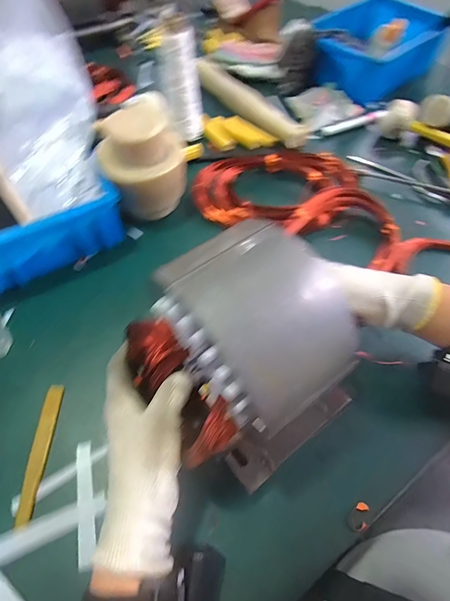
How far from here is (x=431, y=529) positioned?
15.81 inches

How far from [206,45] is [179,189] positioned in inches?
22.42

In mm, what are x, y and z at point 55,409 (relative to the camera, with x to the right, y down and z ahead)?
(-176, 113, 354)

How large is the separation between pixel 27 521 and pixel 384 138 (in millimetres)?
764

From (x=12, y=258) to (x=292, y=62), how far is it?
668mm

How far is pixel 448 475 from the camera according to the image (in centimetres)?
49.0

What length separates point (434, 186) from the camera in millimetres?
544

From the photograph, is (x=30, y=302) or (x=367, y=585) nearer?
(x=367, y=585)

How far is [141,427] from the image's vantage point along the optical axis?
0.255 m

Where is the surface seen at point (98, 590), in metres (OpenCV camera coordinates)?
(-0.078, 0.179, 0.211)

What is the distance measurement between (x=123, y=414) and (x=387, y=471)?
263 millimetres

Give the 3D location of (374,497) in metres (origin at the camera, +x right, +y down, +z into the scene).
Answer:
(0.140, 0.184, 0.320)

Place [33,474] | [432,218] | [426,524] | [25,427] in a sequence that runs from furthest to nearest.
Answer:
[432,218] > [426,524] > [25,427] > [33,474]

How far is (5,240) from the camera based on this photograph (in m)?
0.376

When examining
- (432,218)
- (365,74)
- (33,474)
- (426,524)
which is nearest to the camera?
(33,474)

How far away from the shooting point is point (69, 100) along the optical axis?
452mm

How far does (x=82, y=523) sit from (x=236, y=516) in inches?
5.37

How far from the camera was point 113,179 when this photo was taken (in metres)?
0.430

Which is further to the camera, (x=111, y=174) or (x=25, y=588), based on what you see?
(x=111, y=174)

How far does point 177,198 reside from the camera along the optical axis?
497 mm

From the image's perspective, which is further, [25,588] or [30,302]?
[30,302]

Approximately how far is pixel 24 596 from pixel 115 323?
0.922 feet

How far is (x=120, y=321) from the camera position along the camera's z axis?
469mm
